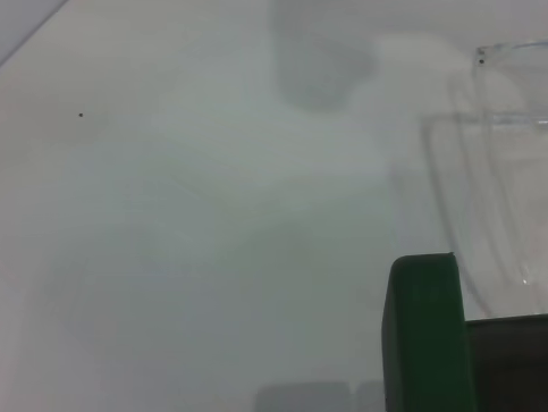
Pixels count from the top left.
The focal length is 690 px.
- the surface at [541, 157] depth (from camera) (centimetres): 34.1
- the surface at [140, 104] farther than the surface at [219, 303] by (centimetres): 6.7
- distance camera to the surface at [209, 409] (centimetres): 28.7
- lens-to-surface at [255, 145] distance (centimetres): 35.9
- closer to camera (the surface at [388, 139] vs the surface at [162, 376]): surface at [162, 376]
